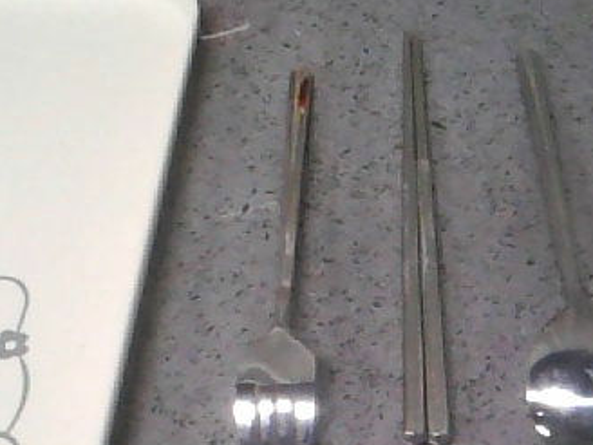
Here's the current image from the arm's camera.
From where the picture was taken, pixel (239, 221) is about 12.7 in away.
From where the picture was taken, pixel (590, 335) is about 10.7 in away.
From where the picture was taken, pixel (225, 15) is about 15.8 in away.
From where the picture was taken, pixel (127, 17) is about 15.8 in away.
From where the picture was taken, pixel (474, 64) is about 14.5 in away.
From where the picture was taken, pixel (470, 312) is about 11.4 in away.
